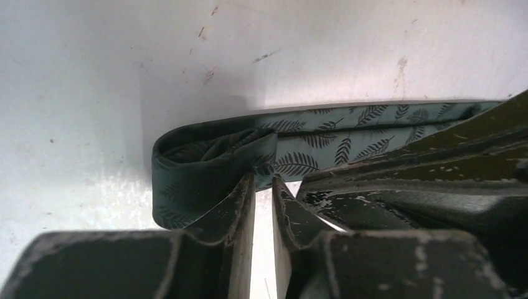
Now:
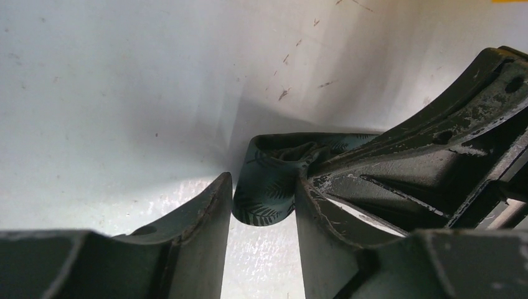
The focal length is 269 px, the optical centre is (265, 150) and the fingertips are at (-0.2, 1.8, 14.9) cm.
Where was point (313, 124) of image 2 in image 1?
[258, 104]
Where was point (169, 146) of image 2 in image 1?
[72, 151]
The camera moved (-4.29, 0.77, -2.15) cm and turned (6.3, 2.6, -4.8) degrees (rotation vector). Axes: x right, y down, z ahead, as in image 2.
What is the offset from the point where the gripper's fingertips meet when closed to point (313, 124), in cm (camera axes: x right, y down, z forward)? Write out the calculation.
In image 1: (258, 104)
Lens distortion: small
Without the rotation = (258, 104) rotated by (-6.3, -2.6, 4.8) degrees = (249, 133)
Shift in x = 249 − 313 = -64 px
Pixels from centre = 249 − 265 = -16 px
Depth = (focal length × move right − pixels from centre × move ahead) / shift = (269 × (-4.29) − (-16) × (-2.15)) / (-64) = (-1154.01 − 34.4) / (-64) = -1188.41 / (-64) = 18.6 cm
Right of the camera = (x − centre x) × depth / focal length = (313 − 265) × 18.6 / 269 = 3.3 cm
Down from the camera = (y − centre y) × depth / focal length = (124 − 150) × 18.6 / 269 = -1.8 cm
Offset = (right, down, depth) − fingertips = (3.3, -1.8, 18.6) − (-0.2, 1.8, 14.9) = (3.5, -3.6, 3.7) cm
If I closed now, would that point be between the fingertips? no
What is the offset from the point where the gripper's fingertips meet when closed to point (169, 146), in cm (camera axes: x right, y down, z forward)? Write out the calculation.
In image 1: (72, 151)
Lens distortion: small
Without the rotation = (72, 151) rotated by (-6.3, -2.6, 4.8) degrees = (52, 164)
Shift in x = 52 − 169 = -117 px
Pixels from centre = 52 − 265 = -213 px
Depth = (focal length × move right − pixels from centre × move ahead) / shift = (269 × (-4.29) − (-213) × (-2.15)) / (-117) = (-1154.01 − 457.95) / (-117) = -1611.96 / (-117) = 13.8 cm
Right of the camera = (x − centre x) × depth / focal length = (169 − 265) × 13.8 / 269 = -4.9 cm
Down from the camera = (y − centre y) × depth / focal length = (146 − 150) × 13.8 / 269 = -0.2 cm
Offset = (right, down, depth) − fingertips = (-4.9, -0.2, 13.8) − (-0.2, 1.8, 14.9) = (-4.7, -2.0, -1.1) cm
If I closed now, would that point be between the fingertips? no
